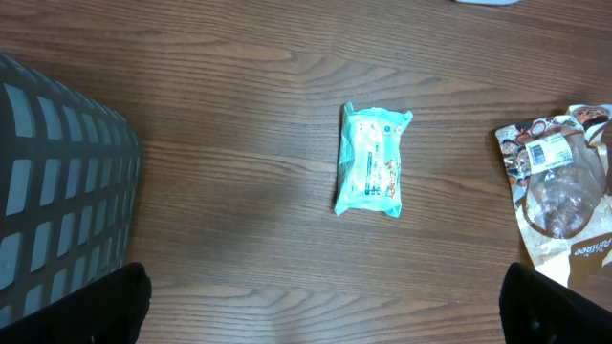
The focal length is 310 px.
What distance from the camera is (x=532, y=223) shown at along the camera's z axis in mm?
395

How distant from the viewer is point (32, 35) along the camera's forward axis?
0.331 metres

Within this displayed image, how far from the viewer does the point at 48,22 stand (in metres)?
0.331

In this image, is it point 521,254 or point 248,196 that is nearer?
point 248,196

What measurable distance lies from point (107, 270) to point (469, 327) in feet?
1.415

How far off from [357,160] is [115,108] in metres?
0.277

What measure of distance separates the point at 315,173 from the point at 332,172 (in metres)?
0.021

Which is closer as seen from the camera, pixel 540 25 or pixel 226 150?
pixel 226 150

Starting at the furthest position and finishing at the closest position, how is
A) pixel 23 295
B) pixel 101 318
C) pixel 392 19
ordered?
pixel 392 19
pixel 23 295
pixel 101 318

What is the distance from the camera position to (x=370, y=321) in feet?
1.289

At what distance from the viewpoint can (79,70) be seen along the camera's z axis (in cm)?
33.8

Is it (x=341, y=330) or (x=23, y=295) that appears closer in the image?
(x=23, y=295)

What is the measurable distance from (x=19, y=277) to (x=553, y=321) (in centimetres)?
22.0

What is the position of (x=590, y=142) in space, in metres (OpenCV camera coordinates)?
(0.362, -0.039, 0.393)

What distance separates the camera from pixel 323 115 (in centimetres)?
36.9

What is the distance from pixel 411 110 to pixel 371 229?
6.11 inches

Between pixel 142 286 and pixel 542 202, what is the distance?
45.5cm

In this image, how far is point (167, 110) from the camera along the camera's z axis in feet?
1.149

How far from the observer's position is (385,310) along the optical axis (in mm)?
394

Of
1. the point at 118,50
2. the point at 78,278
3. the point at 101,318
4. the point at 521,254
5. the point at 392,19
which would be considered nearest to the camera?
the point at 101,318

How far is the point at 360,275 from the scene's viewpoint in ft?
1.271

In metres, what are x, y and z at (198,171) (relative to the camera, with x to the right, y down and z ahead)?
(-0.125, -0.002, 0.358)

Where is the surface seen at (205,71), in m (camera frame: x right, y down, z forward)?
(-0.116, -0.116, 0.352)
